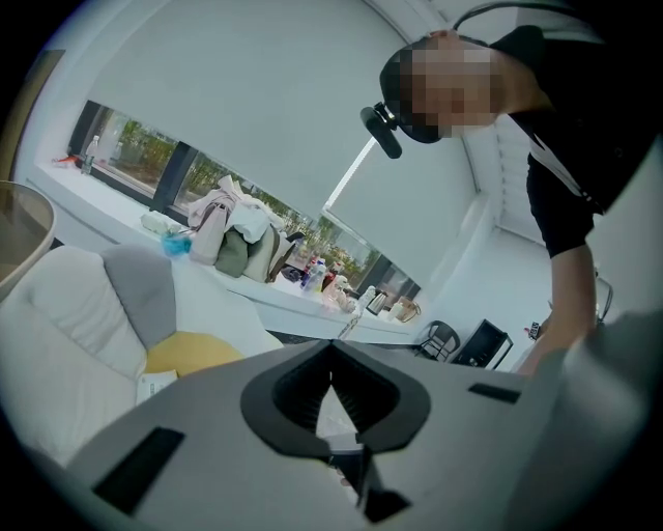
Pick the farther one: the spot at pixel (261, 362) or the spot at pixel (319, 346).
spot at pixel (319, 346)

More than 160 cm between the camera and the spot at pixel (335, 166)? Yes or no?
no

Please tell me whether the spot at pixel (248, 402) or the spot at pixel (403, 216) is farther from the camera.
spot at pixel (403, 216)

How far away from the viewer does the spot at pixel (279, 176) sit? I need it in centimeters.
77.9

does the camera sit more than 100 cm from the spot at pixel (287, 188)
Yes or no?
no

